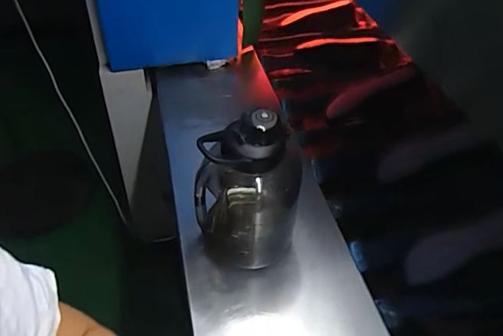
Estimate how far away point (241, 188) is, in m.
0.513
